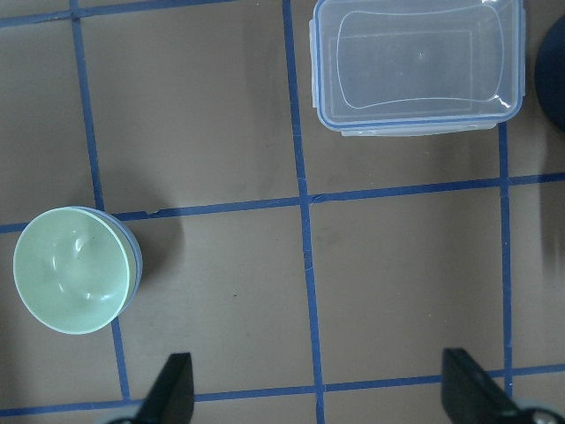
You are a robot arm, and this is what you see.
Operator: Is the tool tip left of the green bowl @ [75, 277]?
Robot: no
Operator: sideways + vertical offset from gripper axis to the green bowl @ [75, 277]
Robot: 26.3 cm left and 5.8 cm down
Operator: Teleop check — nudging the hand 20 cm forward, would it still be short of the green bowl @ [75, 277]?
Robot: yes
